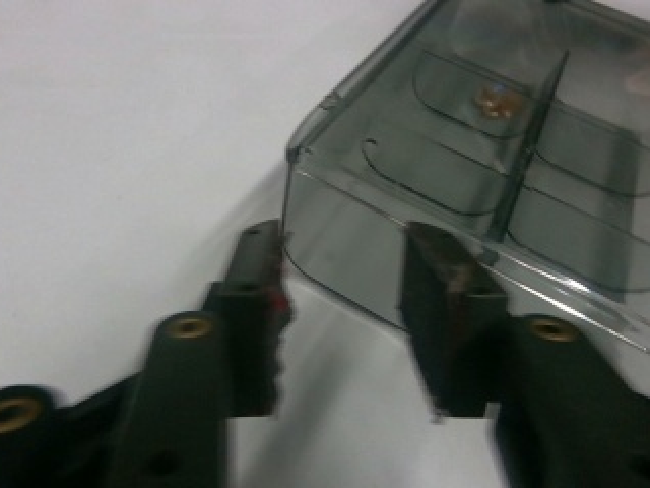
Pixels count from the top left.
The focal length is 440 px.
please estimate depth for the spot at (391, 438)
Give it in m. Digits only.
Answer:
0.121
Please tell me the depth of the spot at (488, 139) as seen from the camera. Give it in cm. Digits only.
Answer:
21.1
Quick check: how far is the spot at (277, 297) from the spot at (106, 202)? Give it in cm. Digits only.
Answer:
10.1
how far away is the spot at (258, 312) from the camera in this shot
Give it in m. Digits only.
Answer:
0.076
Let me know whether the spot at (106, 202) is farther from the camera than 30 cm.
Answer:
no
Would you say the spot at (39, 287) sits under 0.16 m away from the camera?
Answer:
yes
